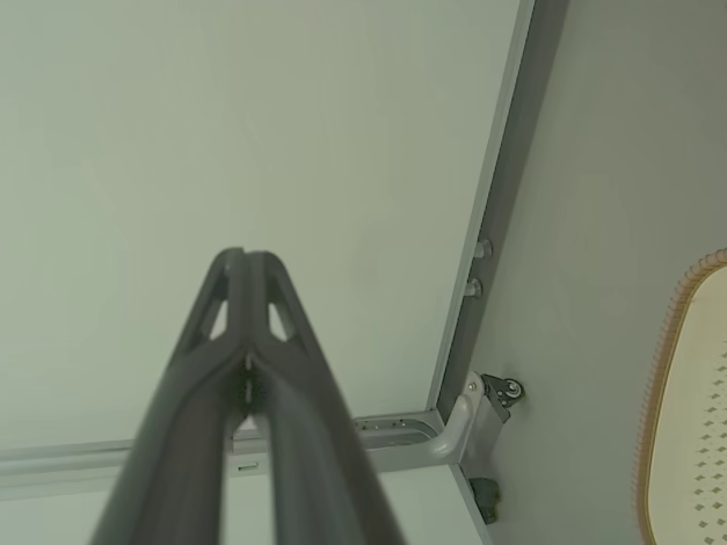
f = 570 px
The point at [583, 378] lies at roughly 89 cm from the camera.
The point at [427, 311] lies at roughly 110 cm from the camera.
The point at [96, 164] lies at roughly 75 cm from the camera.
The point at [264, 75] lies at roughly 75 cm from the camera.
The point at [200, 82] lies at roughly 73 cm from the camera.
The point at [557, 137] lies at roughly 90 cm from the camera.
